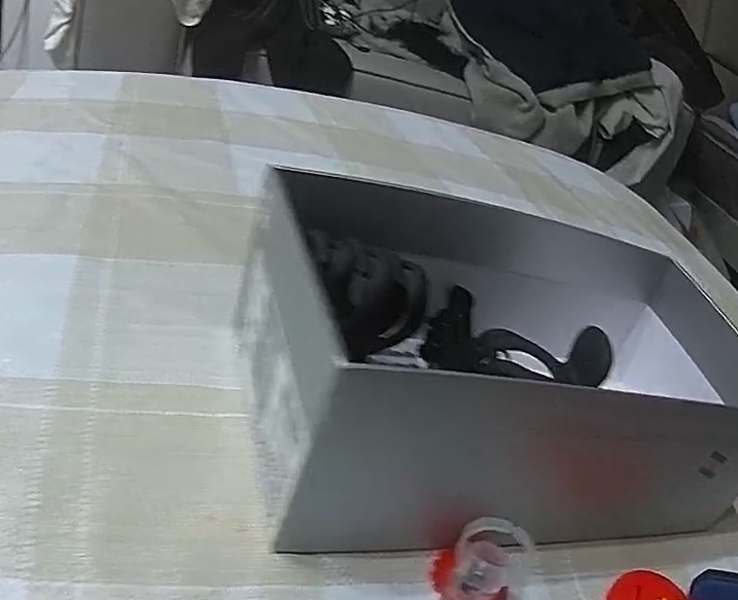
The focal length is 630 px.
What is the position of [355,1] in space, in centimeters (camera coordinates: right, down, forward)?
(0.0, -67.0, 130.8)

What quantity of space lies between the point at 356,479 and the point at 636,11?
5.092 ft

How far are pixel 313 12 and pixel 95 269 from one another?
113.6cm

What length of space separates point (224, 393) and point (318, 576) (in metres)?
0.070

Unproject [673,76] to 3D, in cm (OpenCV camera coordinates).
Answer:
(71.1, -54.2, 128.2)

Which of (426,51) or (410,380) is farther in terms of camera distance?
(426,51)

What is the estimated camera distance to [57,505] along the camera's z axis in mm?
141

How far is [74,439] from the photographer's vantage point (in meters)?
0.161

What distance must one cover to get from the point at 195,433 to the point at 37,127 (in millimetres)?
267

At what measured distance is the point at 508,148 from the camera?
0.570 meters

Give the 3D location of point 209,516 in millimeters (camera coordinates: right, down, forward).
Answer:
(-41, 56, 155)

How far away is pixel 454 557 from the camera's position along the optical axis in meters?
0.159

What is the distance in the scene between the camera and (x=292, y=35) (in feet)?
3.567

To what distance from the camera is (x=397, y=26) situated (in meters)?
1.320

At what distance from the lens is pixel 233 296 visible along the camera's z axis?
0.242 metres

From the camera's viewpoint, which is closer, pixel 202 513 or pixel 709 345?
pixel 202 513

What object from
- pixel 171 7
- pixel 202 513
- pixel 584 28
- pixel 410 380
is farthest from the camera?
pixel 584 28

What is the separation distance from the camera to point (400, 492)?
147 millimetres

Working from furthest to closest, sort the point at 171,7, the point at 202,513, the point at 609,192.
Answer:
1. the point at 171,7
2. the point at 609,192
3. the point at 202,513

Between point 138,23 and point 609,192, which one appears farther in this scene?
point 138,23

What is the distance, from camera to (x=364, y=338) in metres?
0.192

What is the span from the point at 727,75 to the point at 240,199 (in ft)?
7.640

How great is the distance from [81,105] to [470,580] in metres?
0.379
